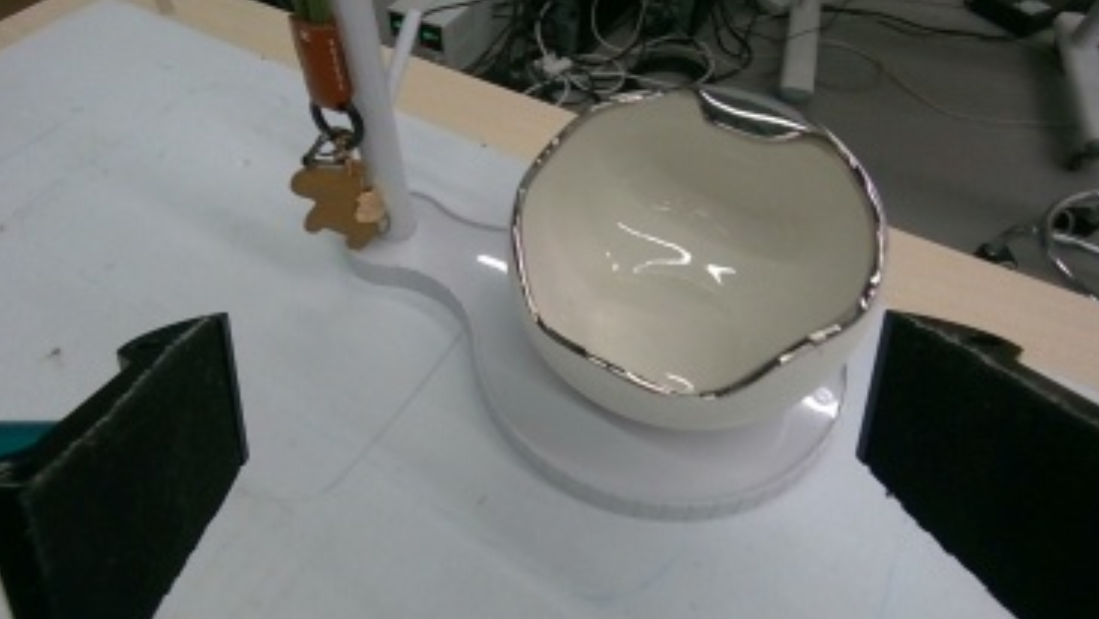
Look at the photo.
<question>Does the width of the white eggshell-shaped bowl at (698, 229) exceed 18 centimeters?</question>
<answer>No.</answer>
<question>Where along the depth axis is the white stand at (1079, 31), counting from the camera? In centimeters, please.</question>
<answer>143.4 centimeters.</answer>
